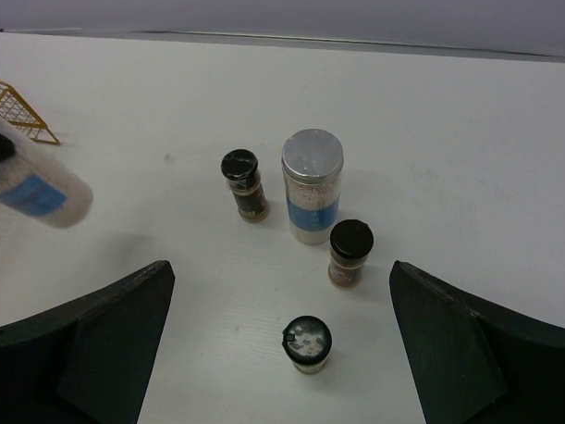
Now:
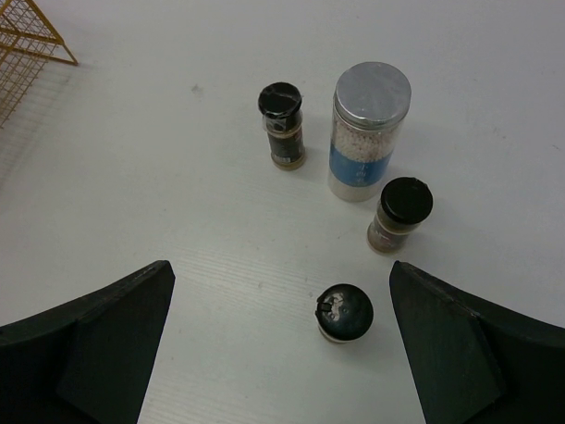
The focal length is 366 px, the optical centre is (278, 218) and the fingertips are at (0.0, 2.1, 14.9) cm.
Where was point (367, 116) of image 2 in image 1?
[308, 173]
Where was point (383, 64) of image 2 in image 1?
[318, 130]
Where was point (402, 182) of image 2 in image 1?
[346, 224]
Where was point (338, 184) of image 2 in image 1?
[298, 230]
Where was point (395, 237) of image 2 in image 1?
[348, 272]
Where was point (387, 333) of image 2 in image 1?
[351, 358]
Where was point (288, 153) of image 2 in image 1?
[253, 207]
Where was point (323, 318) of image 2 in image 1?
[288, 347]
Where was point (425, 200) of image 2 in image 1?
[367, 237]
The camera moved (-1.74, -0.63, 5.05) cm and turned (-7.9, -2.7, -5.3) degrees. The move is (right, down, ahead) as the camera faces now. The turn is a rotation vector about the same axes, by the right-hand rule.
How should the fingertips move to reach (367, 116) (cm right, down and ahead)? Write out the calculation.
Match in image 1: (308, 173)
Lens distortion: small
Without the rotation = (308, 173) rotated by (7.9, 2.7, 5.3) degrees = (333, 124)
Disparity in x = 333 - 367 = -34 px
Pixels from centre = 333 - 278 = 55 px
Depth = (focal length · move right - pixels from centre · move ahead) / disparity = (366 · (-1.74) - 55 · 5.05) / (-34) = (-636.84 - 277.75) / (-34) = -914.59 / (-34) = 26.9 cm
Right of the camera = (x - centre x) · depth / focal length = (367 - 278) · 26.9 / 366 = 6.5 cm
Down from the camera = (y - centre y) · depth / focal length = (116 - 218) · 26.9 / 366 = -7.5 cm
Offset = (right, down, depth) - fingertips = (6.5, -7.5, 26.9) - (0.0, 2.1, 14.9) = (6.5, -9.6, 12.0) cm
Is that point where the fingertips would close? no
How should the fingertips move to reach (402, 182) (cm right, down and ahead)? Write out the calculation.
Match in image 1: (346, 224)
Lens distortion: small
Without the rotation = (346, 224) rotated by (7.9, 2.7, 5.3) degrees = (366, 180)
Disparity in x = 366 - 402 = -36 px
Pixels from centre = 366 - 278 = 88 px
Depth = (focal length · move right - pixels from centre · move ahead) / disparity = (366 · (-1.74) - 88 · 5.05) / (-36) = (-636.84 - 444.4) / (-36) = -1081.24 / (-36) = 30.0 cm
Right of the camera = (x - centre x) · depth / focal length = (402 - 278) · 30.0 / 366 = 10.2 cm
Down from the camera = (y - centre y) · depth / focal length = (182 - 218) · 30.0 / 366 = -3.0 cm
Offset = (right, down, depth) - fingertips = (10.2, -3.0, 30.0) - (0.0, 2.1, 14.9) = (10.2, -5.1, 15.1) cm
Is that point where the fingertips would close? no
